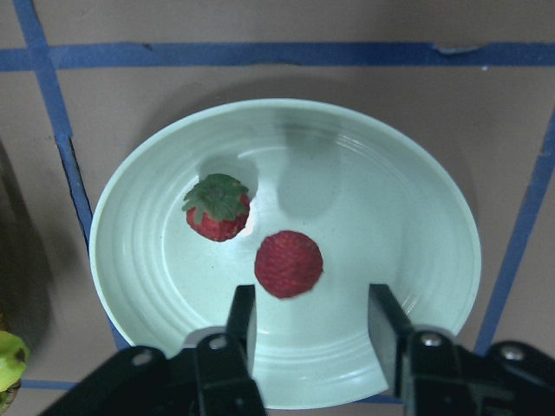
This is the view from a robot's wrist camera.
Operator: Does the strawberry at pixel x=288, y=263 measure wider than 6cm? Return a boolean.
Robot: False
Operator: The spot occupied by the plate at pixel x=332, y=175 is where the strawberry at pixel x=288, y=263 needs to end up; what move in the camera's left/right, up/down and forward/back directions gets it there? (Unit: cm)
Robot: 2cm right / 4cm up / 1cm forward.
